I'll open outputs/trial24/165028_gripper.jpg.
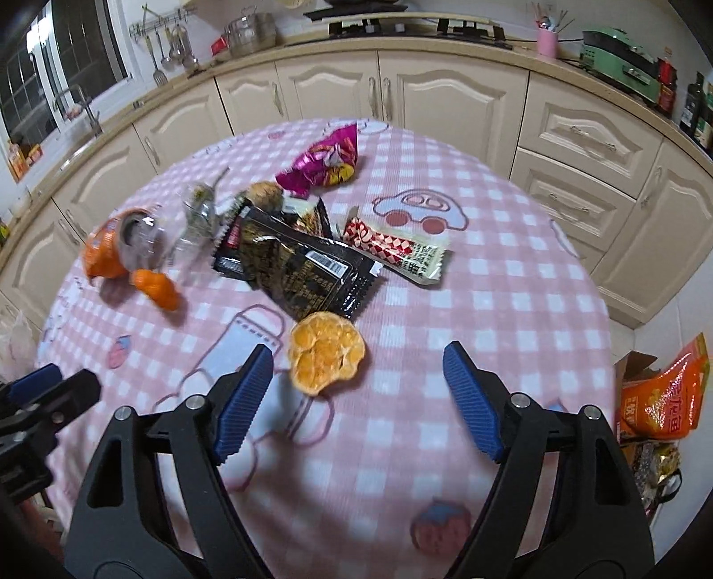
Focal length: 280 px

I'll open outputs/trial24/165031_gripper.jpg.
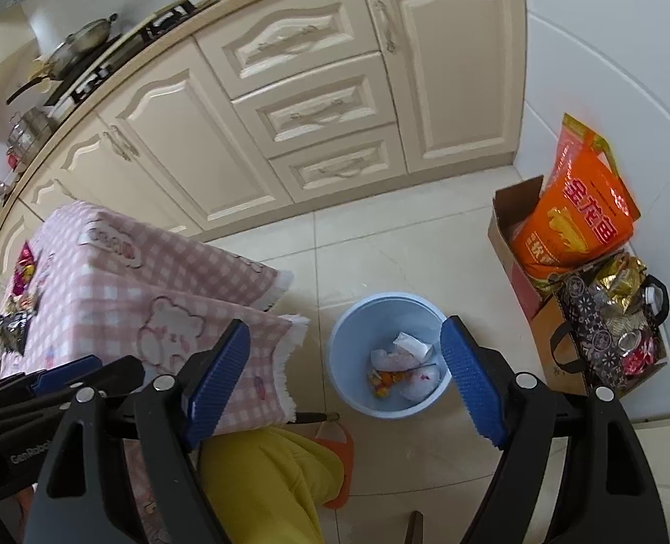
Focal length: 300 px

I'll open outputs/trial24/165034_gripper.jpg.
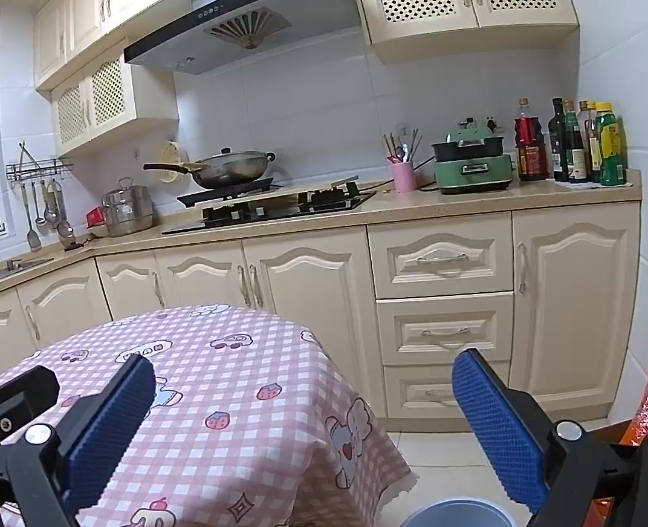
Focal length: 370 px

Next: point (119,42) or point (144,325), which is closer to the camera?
Point (144,325).
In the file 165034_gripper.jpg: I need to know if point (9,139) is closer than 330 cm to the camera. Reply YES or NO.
YES.
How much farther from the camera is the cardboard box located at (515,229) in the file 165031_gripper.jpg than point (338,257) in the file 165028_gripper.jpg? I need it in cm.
59 cm.
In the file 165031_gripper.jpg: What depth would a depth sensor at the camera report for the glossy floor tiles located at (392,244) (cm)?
94 cm.
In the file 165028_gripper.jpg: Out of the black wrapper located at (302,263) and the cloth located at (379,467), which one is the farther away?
The black wrapper.
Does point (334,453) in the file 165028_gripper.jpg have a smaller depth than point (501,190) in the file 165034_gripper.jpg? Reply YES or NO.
YES.
